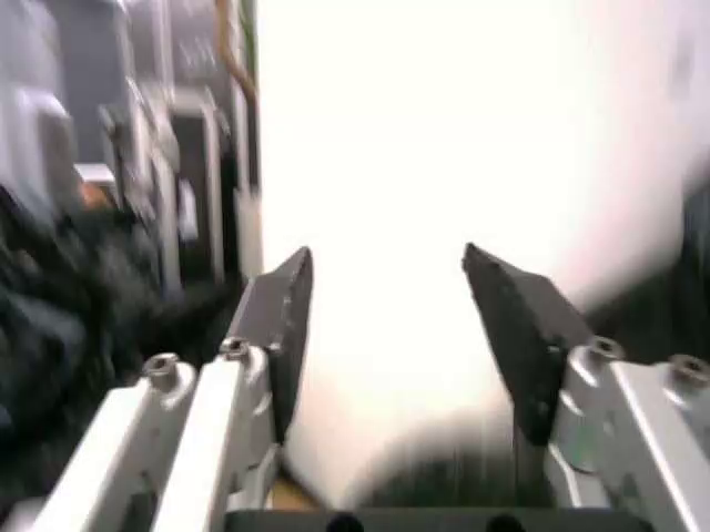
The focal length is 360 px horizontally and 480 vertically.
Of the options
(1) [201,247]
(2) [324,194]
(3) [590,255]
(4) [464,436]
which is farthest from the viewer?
(1) [201,247]

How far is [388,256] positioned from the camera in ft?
1.944

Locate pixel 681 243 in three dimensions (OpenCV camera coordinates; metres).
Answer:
(0.311, -0.018, 0.332)

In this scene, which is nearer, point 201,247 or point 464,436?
point 464,436

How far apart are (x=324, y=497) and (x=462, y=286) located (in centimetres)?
50.8

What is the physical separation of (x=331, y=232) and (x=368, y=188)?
0.379ft

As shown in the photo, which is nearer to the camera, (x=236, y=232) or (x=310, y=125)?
(x=310, y=125)

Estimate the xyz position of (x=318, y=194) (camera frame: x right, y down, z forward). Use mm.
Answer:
(-62, -109, 702)

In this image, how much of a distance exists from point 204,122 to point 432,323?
1050 mm

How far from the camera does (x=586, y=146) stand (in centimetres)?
37.9

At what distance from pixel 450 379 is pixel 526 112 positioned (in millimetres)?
290

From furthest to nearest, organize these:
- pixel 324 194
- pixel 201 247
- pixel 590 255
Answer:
pixel 201 247, pixel 324 194, pixel 590 255

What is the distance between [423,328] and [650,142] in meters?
0.322

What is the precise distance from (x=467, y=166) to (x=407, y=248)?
0.134 m

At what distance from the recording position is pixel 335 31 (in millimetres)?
623

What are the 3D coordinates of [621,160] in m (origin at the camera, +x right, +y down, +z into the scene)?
(0.275, -0.083, 0.359)

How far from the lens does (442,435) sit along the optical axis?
550 millimetres

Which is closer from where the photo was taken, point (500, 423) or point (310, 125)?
point (500, 423)

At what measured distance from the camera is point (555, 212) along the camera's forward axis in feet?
1.337

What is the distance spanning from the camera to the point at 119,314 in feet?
2.902

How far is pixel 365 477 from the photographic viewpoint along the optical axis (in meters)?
0.687

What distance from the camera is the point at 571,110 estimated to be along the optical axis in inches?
15.20

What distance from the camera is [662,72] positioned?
13.03 inches
